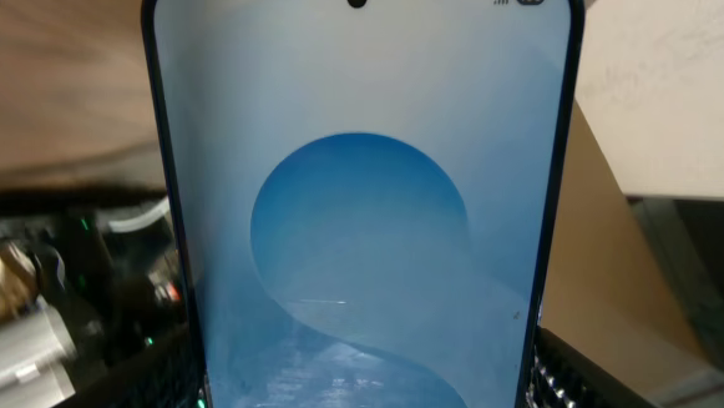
distant one of the spot at pixel 662,18, the spot at pixel 272,10: the spot at pixel 662,18
farther from camera (the spot at pixel 252,282 vs the spot at pixel 560,273): the spot at pixel 560,273
camera-to-spot at pixel 681,338 distance: 32.4 inches
